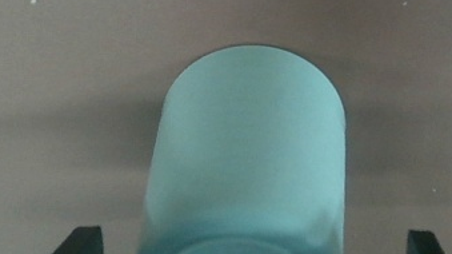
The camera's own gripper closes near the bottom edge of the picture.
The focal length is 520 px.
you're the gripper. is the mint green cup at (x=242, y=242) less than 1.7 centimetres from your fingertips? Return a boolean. False
